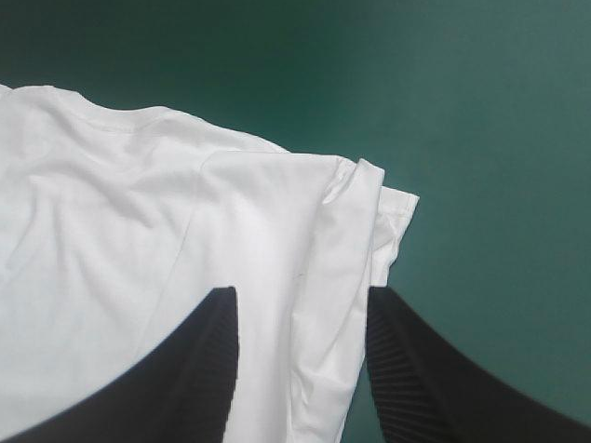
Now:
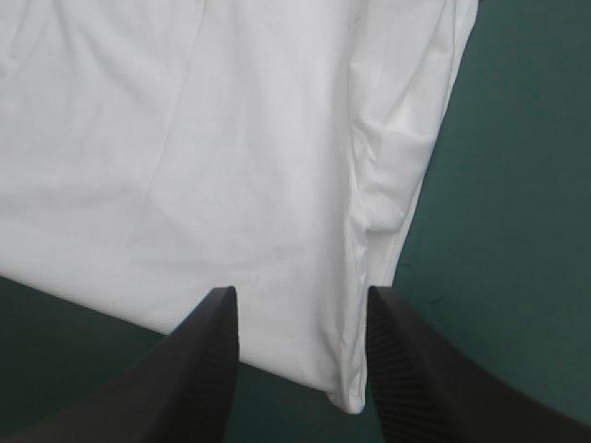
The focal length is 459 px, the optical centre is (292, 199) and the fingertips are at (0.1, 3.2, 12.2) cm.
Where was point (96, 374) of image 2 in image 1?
out of view
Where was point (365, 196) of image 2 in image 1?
[298, 436]
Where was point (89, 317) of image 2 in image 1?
out of view
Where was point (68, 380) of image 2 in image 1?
out of view
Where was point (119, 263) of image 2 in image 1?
out of view
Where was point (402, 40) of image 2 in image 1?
[331, 301]
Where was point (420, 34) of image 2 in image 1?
[345, 297]
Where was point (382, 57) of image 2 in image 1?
[317, 313]
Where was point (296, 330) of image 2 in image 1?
out of view
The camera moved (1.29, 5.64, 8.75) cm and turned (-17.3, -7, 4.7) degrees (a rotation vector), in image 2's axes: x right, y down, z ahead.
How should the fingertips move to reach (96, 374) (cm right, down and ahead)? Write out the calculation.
In image 1: out of view, so can't triangulate
Depth ≈ 27.7 cm
Right of the camera = (x - centre x) × depth / focal length = (96 - 292) × 27.7 / 459 = -11.8 cm
Down from the camera = (y - centre y) × depth / focal length = (374 - 199) × 27.7 / 459 = 10.6 cm
Offset = (right, down, depth) - fingertips = (-11.8, 10.6, 27.7) - (0.1, 3.2, 12.2) = (-11.9, 7.4, 15.5) cm
If I closed now, would that point be between the fingertips? no
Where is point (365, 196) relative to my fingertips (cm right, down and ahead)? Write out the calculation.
In image 1: (298, 436)
Lens distortion: small
Corrected for the turn = (298, 436) rotated by (17.3, 7, -4.7) degrees = (364, 278)
Parallax in y = 278 - 196 = 82 px
Pixels from centre = 278 - 199 = 79 px
Depth = (focal length × move down - pixels from centre × move ahead) / parallax = (459 × 5.64 - 79 × 8.75) / 82 = (2588.76 - 691.25) / 82 = 1897.51 / 82 = 23.1 cm
Right of the camera = (x - centre x) × depth / focal length = (365 - 292) × 23.1 / 459 = 3.7 cm
Down from the camera = (y - centre y) × depth / focal length = (196 - 199) × 23.1 / 459 = -0.2 cm
Offset = (right, down, depth) - fingertips = (3.7, -0.2, 23.1) - (0.1, 3.2, 12.2) = (3.6, -3.4, 10.9) cm
If I closed now, would that point be between the fingertips? no
